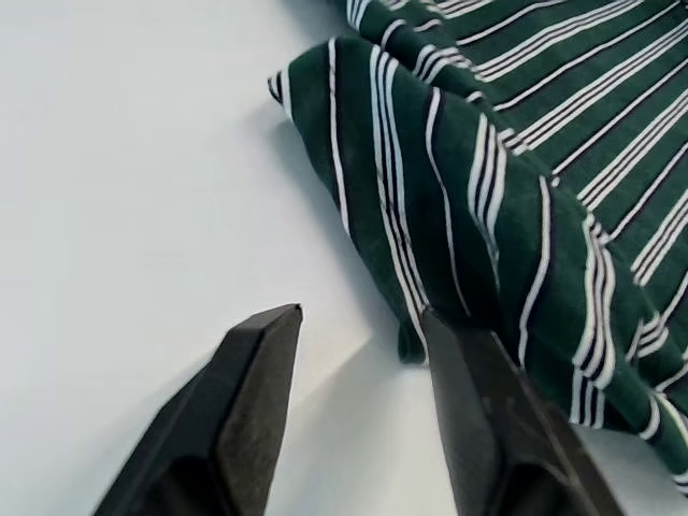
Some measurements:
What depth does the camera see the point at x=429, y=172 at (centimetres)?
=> The point at x=429, y=172 sits about 11.4 centimeters away.
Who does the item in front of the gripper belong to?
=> can't tell from the photo
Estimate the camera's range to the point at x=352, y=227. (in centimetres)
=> Roughly 12.7 centimeters from the viewpoint.
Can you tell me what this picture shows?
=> A dark green fabric item with white and dark stripes lies rumpled on a white surface, with two black gripper fingers reaching in from the bottom.
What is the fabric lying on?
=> a plain white surface
